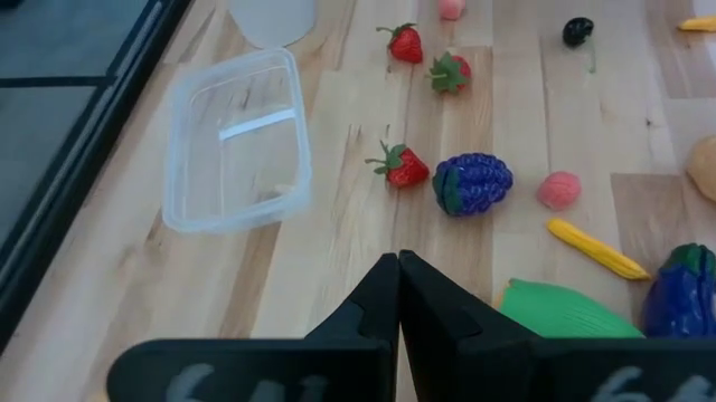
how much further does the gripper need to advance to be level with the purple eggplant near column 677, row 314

Roughly 8 centimeters.

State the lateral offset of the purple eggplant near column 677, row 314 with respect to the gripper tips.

17 centimeters to the right, roughly.

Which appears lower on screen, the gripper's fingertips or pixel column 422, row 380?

Pixel column 422, row 380 is lower in the photo.

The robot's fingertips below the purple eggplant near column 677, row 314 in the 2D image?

No.

